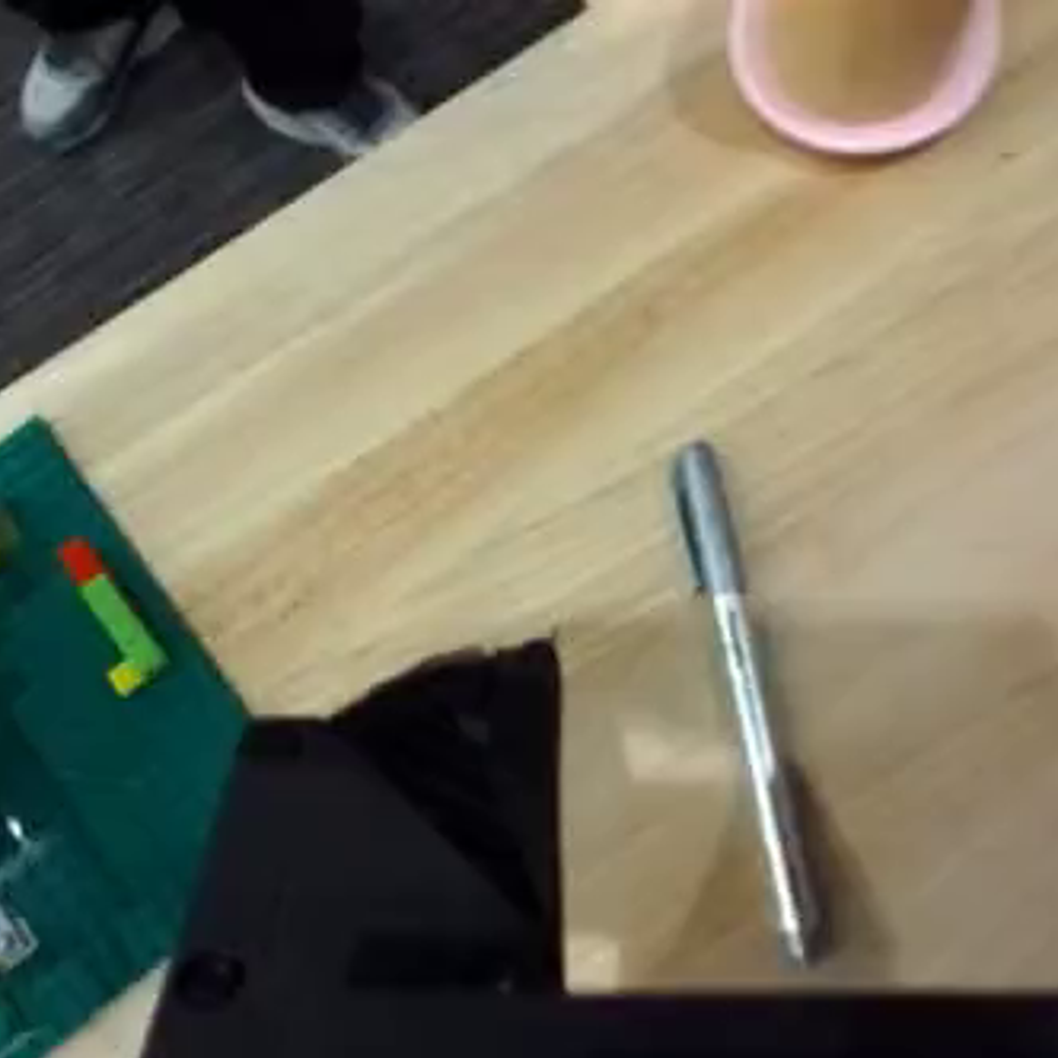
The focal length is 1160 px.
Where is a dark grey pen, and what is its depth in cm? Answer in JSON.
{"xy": [696, 473], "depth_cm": 32.6}
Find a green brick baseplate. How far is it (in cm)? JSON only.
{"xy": [87, 769], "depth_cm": 33.2}
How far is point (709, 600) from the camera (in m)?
0.32
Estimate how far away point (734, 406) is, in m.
0.34
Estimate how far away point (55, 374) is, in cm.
36.9
